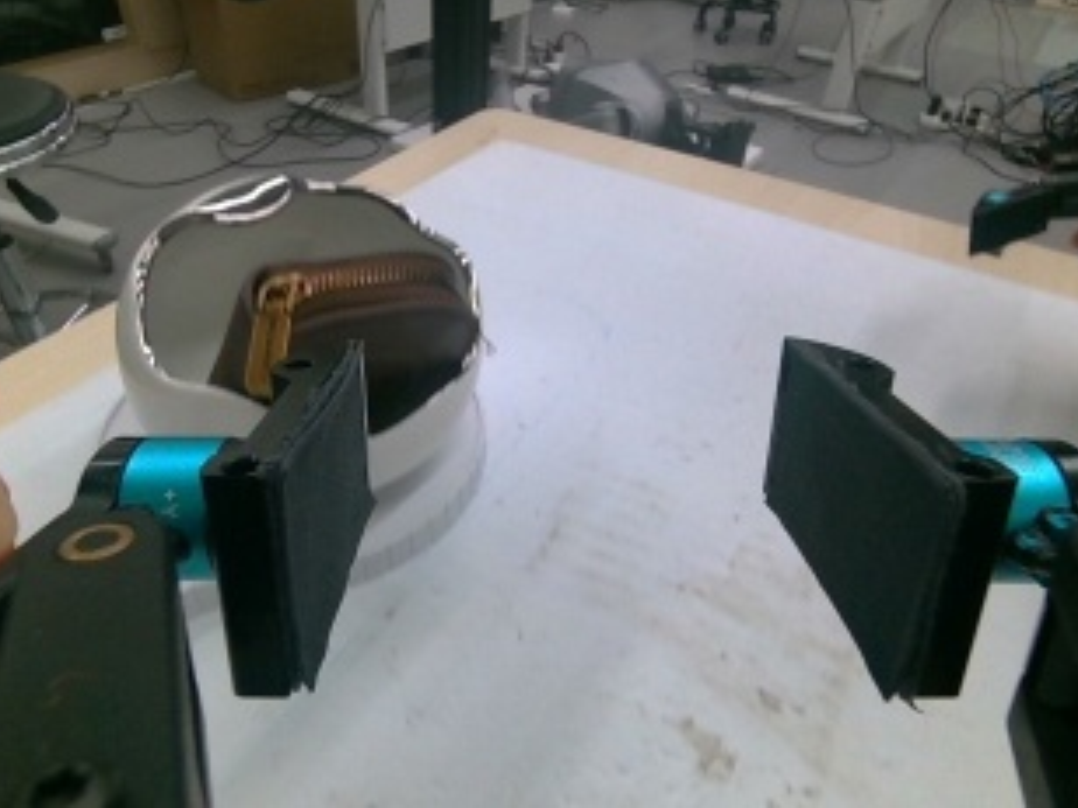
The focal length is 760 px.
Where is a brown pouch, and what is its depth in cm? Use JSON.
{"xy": [383, 299], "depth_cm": 23.2}
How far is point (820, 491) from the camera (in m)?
0.10
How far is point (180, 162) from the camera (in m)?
2.02
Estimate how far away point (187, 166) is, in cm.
201.4
